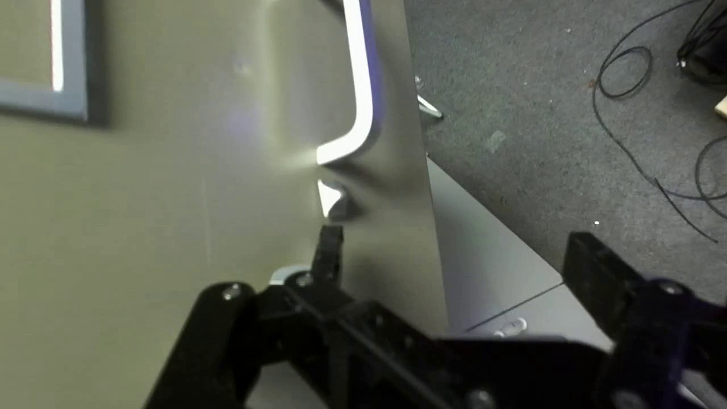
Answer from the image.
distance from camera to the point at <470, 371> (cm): 8
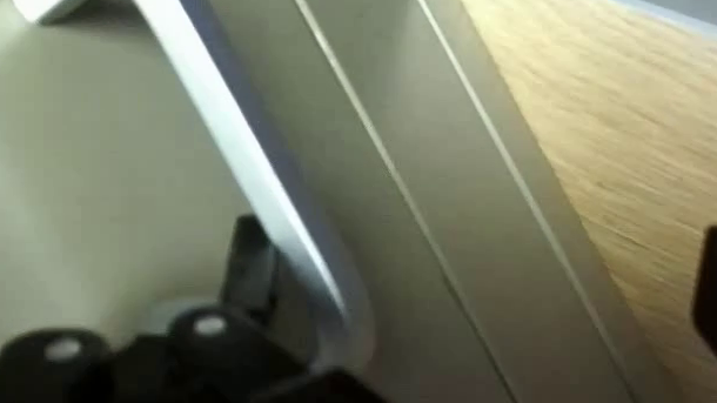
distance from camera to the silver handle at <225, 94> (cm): 14
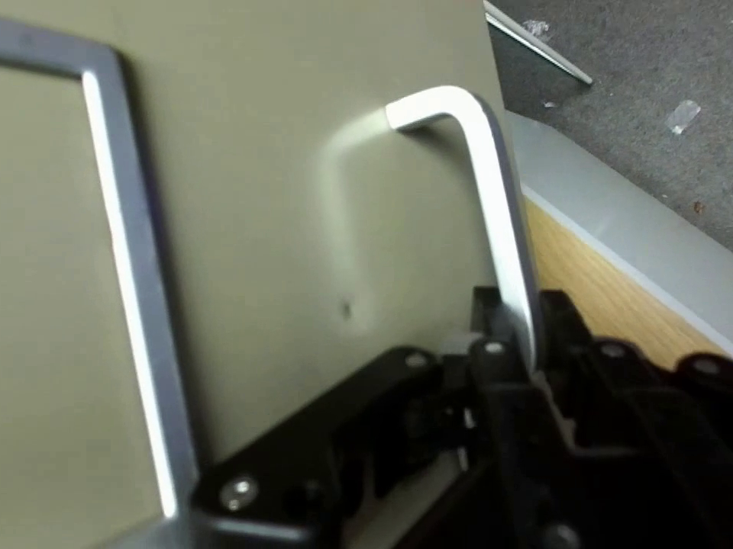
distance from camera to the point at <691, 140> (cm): 111
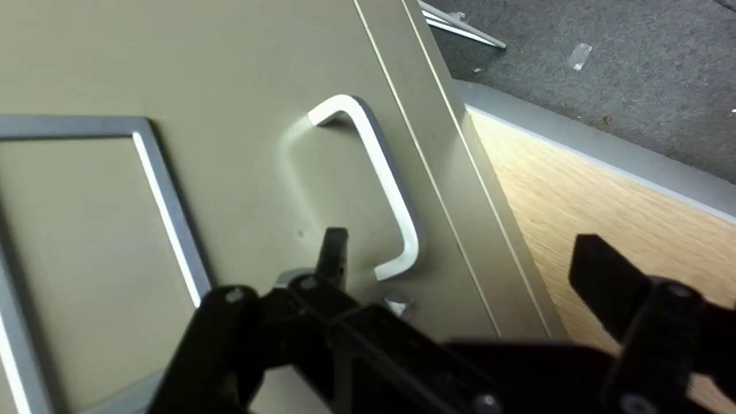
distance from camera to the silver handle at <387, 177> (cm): 20
